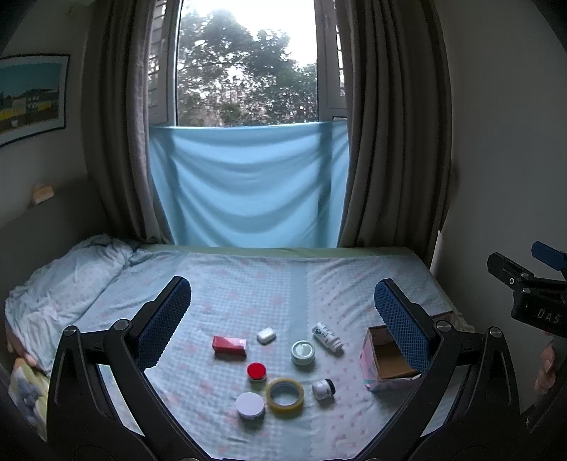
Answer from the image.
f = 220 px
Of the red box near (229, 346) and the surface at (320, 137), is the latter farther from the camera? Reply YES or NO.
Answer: YES.
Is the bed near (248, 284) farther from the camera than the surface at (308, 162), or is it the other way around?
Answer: That's the surface at (308, 162).
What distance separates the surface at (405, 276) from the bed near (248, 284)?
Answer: About 0.673 m apart.
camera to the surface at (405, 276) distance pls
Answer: The depth is 0.823 m.
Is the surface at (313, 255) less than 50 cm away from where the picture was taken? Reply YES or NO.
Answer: NO.
